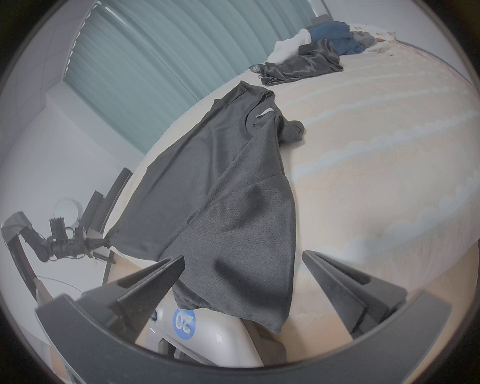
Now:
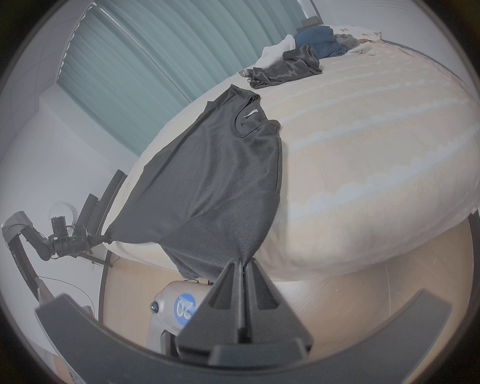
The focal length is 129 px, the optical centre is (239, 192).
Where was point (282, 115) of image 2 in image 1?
[304, 115]
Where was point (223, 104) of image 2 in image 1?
[231, 102]
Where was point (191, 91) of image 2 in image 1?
[198, 90]
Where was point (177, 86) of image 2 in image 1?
[184, 84]
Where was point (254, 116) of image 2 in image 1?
[268, 115]
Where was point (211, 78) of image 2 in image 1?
[219, 76]
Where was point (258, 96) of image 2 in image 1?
[272, 93]
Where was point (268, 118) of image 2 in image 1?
[287, 118]
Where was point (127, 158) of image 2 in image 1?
[133, 156]
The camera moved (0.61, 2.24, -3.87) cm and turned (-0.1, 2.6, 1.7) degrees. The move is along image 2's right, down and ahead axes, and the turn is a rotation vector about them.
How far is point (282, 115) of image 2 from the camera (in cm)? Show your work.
Match in image 1: (304, 115)
Lens distortion: too large to triangulate
Estimated depth ≈ 19.3 cm
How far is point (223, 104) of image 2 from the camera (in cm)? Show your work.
Match in image 1: (231, 102)
Lens distortion: too large to triangulate
Estimated depth ≈ 37.6 cm
